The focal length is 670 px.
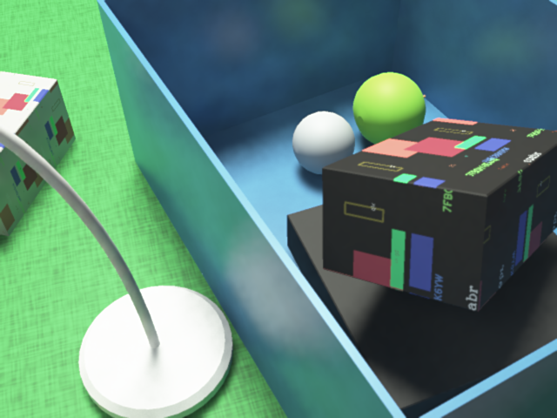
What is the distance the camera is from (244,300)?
0.441 m

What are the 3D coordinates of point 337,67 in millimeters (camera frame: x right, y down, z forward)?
(60, -145, 684)

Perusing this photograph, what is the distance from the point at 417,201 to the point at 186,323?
211 mm

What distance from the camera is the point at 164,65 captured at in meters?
0.578

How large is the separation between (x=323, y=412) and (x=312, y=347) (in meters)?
0.050

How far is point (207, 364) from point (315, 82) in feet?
1.092

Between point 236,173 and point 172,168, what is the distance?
0.133m

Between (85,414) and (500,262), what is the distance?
0.970 feet

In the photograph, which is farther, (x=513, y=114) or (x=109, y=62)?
(x=109, y=62)

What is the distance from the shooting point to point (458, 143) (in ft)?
1.443

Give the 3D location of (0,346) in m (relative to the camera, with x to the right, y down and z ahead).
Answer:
(-0.209, 0.103, 0.501)

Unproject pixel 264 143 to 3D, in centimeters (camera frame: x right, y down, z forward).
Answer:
(-1.4, -6.4, 64.8)

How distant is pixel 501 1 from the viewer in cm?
54.4

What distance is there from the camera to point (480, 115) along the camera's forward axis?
621mm

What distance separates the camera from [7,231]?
0.570 m

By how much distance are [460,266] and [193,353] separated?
20.9cm

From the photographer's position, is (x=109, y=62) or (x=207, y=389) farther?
(x=109, y=62)

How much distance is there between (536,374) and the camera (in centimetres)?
30.8

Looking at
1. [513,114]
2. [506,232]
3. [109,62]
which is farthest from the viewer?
[109,62]

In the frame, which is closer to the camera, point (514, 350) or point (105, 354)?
point (514, 350)

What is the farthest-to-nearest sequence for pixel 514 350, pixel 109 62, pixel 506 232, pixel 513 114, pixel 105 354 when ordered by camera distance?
pixel 109 62 → pixel 513 114 → pixel 105 354 → pixel 514 350 → pixel 506 232

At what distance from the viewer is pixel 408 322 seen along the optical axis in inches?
18.08

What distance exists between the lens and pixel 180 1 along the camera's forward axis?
0.545 m
